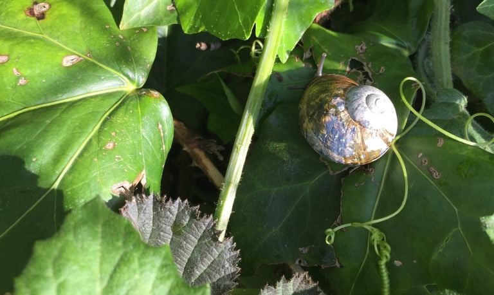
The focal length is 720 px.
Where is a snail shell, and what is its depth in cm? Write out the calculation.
Position in the image: (347, 120)
Opposite edges: (303, 96), (390, 143)
Size in pixels = √((390 - 303)² + (143 - 96)²) = 99 px
True size ≈ 2.9 cm
Depth = focal length × true size / size in pixels = 720 × 2.9 / 99 = 21.1 cm
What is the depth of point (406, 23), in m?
0.234
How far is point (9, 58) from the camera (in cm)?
20.5
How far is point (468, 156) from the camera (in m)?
0.206
